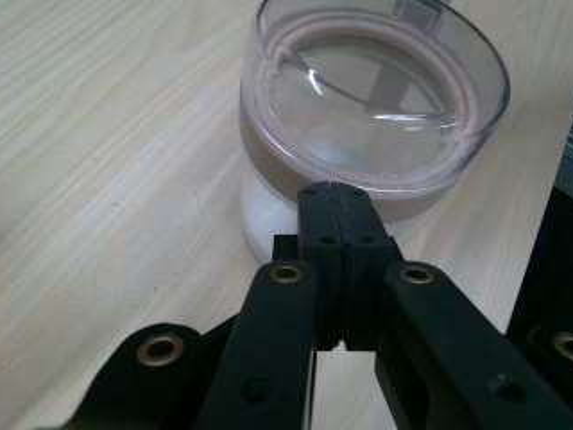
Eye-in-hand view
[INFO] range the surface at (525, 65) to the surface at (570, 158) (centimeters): 107.7
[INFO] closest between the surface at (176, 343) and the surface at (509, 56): surface at (176, 343)
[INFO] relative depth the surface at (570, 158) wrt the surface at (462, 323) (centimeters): 105.9
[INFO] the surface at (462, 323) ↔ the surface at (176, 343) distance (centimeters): 4.6
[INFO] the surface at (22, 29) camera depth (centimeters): 24.5
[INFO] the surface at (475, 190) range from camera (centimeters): 22.5
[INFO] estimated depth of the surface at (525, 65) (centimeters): 28.1
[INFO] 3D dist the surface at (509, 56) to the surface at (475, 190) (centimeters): 13.3
